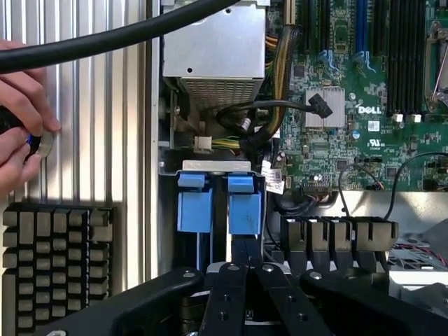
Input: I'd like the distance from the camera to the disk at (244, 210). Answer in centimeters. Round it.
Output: 18cm
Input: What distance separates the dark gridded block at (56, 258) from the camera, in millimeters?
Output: 307mm
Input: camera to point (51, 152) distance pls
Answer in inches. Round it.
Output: 13in
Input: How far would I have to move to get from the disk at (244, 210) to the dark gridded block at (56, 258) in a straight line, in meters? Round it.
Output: 0.25m
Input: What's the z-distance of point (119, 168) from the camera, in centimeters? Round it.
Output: 34cm
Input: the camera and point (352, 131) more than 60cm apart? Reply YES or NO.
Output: NO
